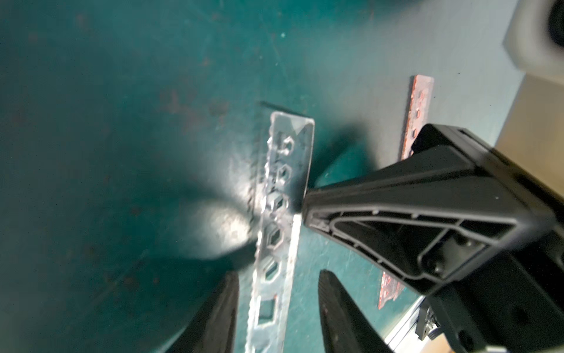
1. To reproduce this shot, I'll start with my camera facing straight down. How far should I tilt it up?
around 38°
